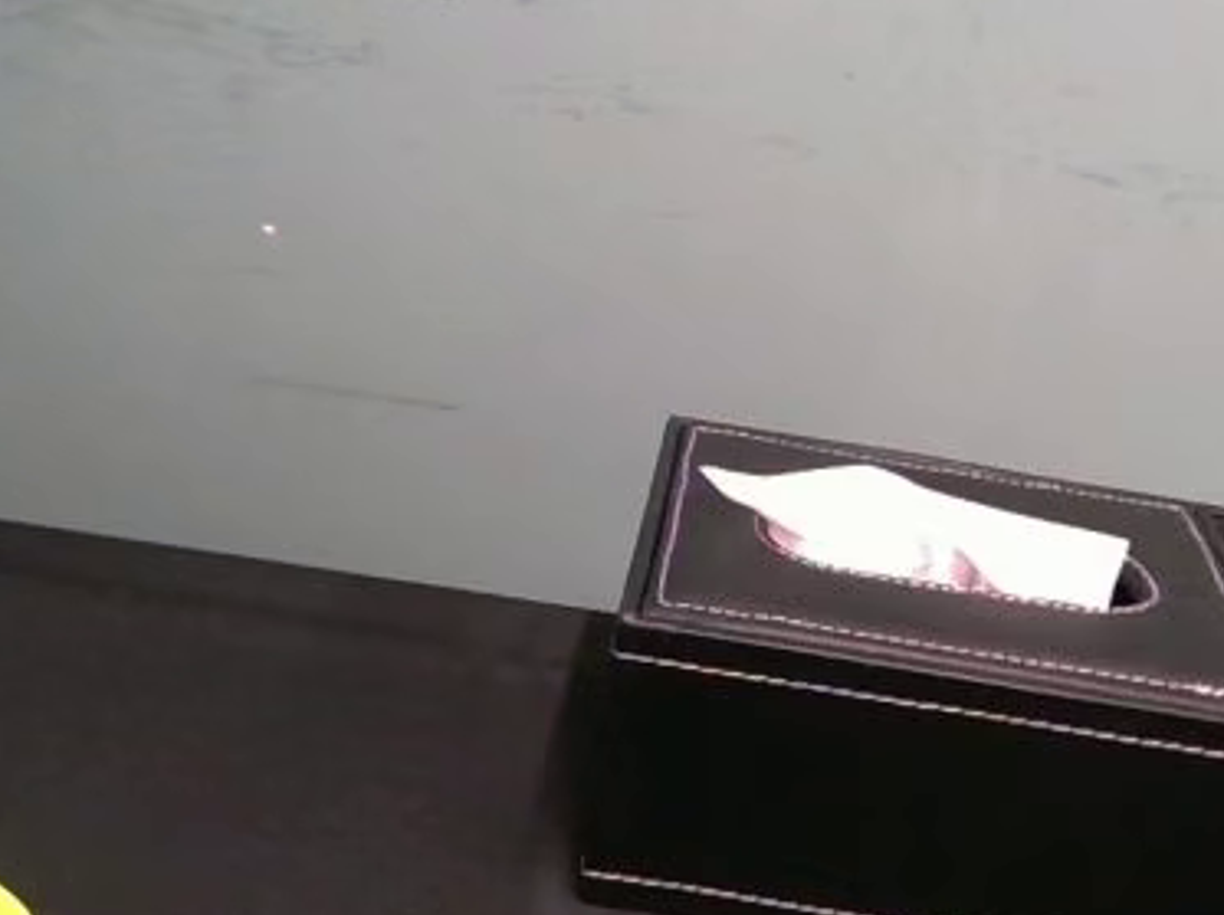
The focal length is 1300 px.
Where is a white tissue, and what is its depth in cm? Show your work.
Position in the image: (917, 532)
Opposite edges: (722, 497), (1124, 563)
Span in the image = sqrt((1124 - 722)^2 + (563 - 497)^2) = 407 px
Actual span: about 11.1 cm
Depth = focal length * actual span / span in the image = 1300 * 11.1 / 407 = 35.5 cm
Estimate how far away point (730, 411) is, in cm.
72.2
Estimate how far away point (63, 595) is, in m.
0.45
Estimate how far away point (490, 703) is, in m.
0.43
